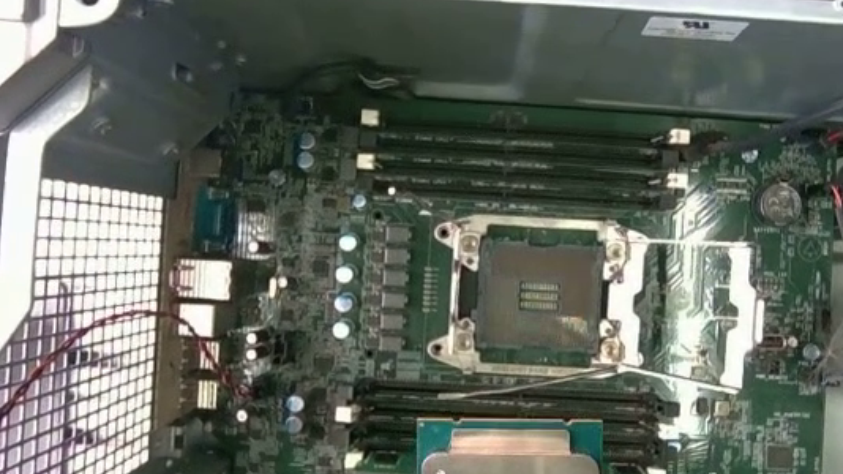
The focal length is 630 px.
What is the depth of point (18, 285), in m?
0.165
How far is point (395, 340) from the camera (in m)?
0.293
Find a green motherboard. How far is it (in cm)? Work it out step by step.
Pixel: (348, 204)
Edges: (234, 331), (828, 331)
Size in pixels = 828 - 234 = 594 px
Real size ≈ 28.4 cm
Distance = focal length · real size / size in pixels = 630 · 28.4 / 594 = 30.1 cm
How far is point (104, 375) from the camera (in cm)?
22.6
